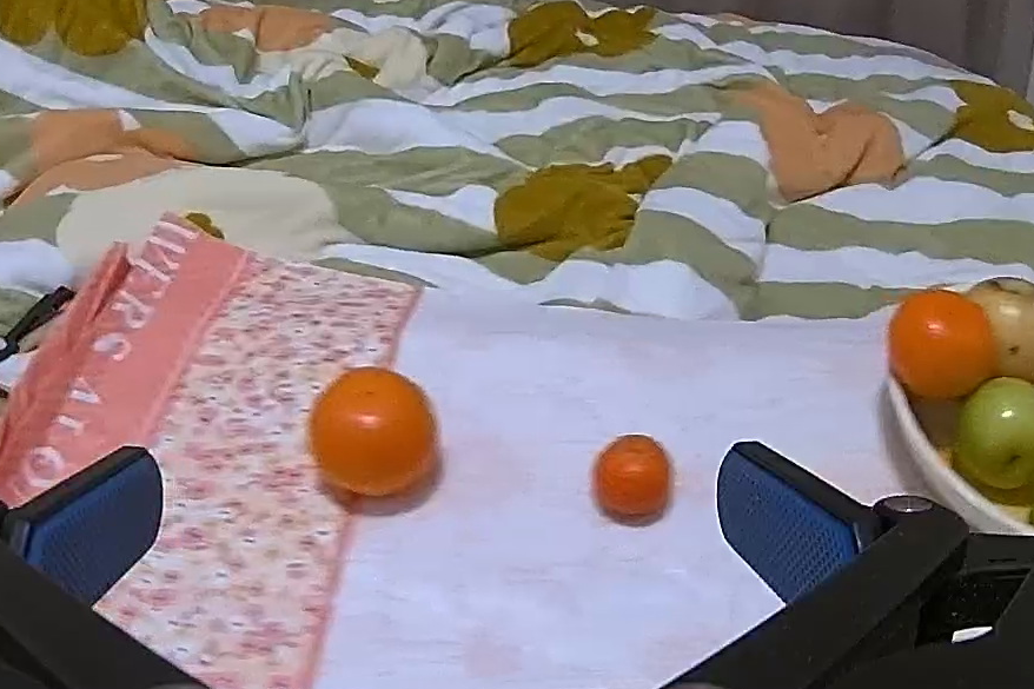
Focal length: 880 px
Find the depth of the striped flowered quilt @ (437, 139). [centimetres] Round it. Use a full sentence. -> Relative to the camera, the striped flowered quilt @ (437, 139) sits at a depth of 98 cm.
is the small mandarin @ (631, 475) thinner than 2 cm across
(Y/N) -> N
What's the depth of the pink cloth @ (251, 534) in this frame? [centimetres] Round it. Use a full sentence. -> The pink cloth @ (251, 534) sits 37 cm from the camera.
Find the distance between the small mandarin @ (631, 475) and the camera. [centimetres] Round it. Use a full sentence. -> Relative to the camera, the small mandarin @ (631, 475) sits at a depth of 37 cm.
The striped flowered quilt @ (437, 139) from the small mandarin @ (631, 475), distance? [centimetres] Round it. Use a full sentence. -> A string stretched from the striped flowered quilt @ (437, 139) to the small mandarin @ (631, 475) would measure 66 cm.
